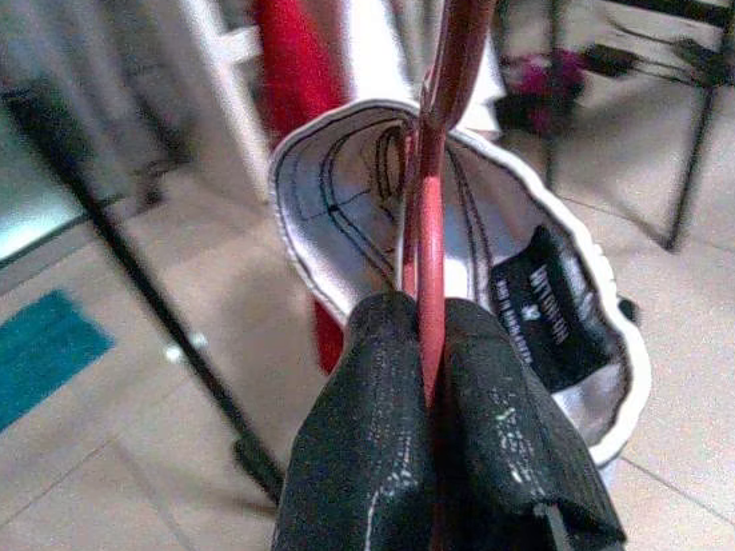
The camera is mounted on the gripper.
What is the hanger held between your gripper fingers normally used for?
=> It is used for hanging up clothes.
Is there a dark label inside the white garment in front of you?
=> Yes, there is.
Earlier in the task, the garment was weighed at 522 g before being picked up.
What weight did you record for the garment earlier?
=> 522 g
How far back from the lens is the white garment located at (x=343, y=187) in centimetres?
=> 15.4 centimeters
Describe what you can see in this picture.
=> Two black gripper fingers hold a red hanger with a white garment on it, above a tiled floor with a dark metal pole and some blurry red and white cloth behind.
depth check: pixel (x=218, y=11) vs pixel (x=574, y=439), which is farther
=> Pixel (x=218, y=11)
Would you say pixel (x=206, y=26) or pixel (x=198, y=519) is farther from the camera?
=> Pixel (x=206, y=26)
